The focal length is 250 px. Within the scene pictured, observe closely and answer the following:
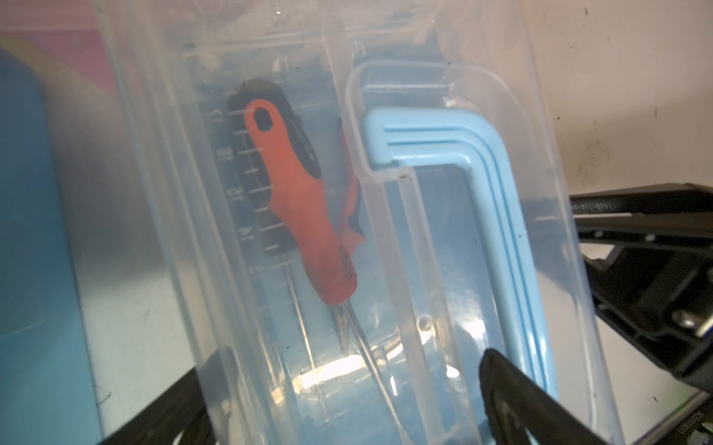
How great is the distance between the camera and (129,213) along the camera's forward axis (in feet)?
0.54

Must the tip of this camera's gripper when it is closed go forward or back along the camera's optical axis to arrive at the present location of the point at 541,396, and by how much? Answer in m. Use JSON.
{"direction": "back", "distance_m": 0.026}

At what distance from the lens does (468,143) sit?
0.10m

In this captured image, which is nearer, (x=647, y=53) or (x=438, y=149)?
(x=438, y=149)

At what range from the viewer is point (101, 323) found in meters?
0.16

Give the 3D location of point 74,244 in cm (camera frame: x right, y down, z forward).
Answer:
(-17.7, 1.4, 15.6)

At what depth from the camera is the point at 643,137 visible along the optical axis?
0.29 meters

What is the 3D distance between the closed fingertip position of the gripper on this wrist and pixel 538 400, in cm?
5.7

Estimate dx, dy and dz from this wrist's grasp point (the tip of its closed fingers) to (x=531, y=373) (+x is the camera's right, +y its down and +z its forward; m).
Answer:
(0.082, 0.017, 0.021)

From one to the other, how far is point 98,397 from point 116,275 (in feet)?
0.24

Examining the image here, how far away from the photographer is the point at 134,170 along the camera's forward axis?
165mm

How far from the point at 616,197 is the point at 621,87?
254 mm

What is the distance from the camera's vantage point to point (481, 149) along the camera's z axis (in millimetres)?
97

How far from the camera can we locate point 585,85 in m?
0.27

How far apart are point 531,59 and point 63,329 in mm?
427

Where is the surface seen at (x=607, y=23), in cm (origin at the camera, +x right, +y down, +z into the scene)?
(28.7, -21.0, 28.2)

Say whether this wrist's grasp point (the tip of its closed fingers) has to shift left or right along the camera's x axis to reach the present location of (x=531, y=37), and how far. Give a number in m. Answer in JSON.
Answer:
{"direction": "right", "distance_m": 0.181}

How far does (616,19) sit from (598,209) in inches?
12.19

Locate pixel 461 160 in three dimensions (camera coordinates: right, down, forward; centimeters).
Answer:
(4.2, -2.2, 9.8)

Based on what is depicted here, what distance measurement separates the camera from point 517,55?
251mm

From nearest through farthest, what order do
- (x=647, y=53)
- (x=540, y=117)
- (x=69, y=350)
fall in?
(x=69, y=350)
(x=540, y=117)
(x=647, y=53)

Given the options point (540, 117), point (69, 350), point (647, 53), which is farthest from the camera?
point (647, 53)

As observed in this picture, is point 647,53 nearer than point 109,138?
No

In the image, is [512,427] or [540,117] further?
[540,117]

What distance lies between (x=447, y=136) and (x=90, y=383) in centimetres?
24.4

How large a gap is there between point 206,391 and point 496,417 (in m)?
0.10

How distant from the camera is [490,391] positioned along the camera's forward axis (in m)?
0.09
